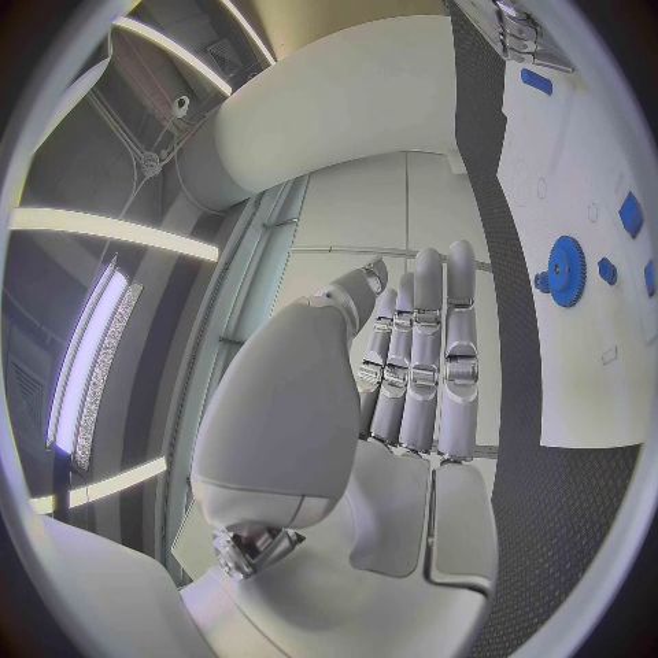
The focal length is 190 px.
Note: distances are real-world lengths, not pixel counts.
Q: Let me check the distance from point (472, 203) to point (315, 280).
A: Around 117.1 centimetres.
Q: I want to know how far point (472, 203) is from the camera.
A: Around 96.3 centimetres.
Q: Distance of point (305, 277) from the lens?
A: Around 116.2 centimetres.
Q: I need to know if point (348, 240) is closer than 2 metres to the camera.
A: Yes.
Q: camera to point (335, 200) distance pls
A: Around 125.9 centimetres.
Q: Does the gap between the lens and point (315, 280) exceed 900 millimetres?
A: Yes.
